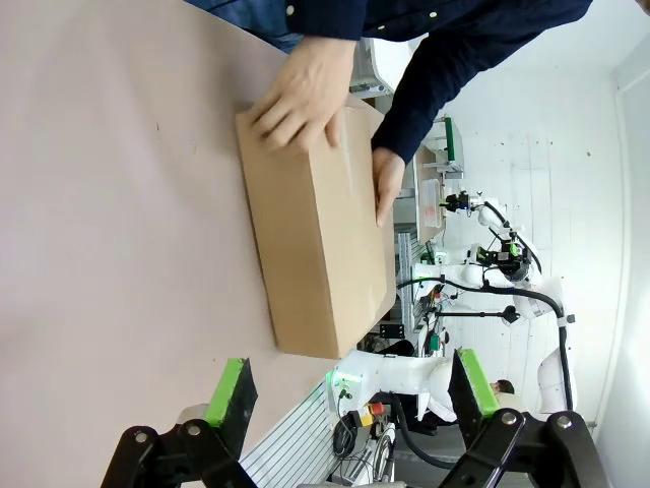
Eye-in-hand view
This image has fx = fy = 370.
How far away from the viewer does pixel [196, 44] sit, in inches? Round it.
15
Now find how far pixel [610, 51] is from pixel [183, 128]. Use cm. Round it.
394
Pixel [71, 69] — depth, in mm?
243
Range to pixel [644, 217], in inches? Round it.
104
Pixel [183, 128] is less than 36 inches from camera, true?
Yes.
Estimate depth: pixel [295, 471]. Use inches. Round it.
33
